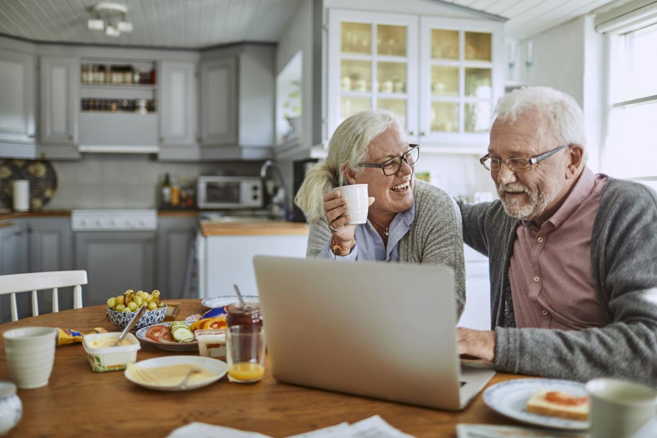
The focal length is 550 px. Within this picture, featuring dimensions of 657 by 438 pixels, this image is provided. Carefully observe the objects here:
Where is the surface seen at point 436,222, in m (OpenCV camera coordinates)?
(0.31, 0.01, 1.57)

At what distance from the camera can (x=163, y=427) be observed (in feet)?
2.68

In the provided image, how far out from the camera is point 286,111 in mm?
4707

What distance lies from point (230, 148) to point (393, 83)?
2.07m

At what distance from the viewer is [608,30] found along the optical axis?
10.5 feet

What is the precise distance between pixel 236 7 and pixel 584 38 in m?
2.28

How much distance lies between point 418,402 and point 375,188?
840 mm

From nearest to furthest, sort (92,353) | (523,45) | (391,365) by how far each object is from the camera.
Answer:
(391,365), (92,353), (523,45)

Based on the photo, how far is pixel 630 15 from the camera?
116 inches

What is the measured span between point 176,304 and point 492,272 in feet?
3.12

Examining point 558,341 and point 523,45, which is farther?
point 523,45

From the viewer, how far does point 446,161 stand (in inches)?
156

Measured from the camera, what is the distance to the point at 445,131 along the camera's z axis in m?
3.59

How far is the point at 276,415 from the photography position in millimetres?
864

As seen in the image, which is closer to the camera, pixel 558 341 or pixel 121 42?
pixel 558 341

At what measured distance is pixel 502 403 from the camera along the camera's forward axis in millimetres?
869

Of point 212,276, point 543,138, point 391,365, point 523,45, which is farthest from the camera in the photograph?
point 523,45

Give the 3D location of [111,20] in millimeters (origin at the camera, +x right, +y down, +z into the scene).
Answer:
(-1666, -1527, 4242)

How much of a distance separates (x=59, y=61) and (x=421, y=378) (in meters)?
5.11

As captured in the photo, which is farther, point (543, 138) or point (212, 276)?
point (212, 276)

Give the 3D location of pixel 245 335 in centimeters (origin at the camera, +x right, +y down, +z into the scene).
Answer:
(-15, 21, 101)

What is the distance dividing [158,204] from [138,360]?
4619 millimetres

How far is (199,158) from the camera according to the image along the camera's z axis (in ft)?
17.0
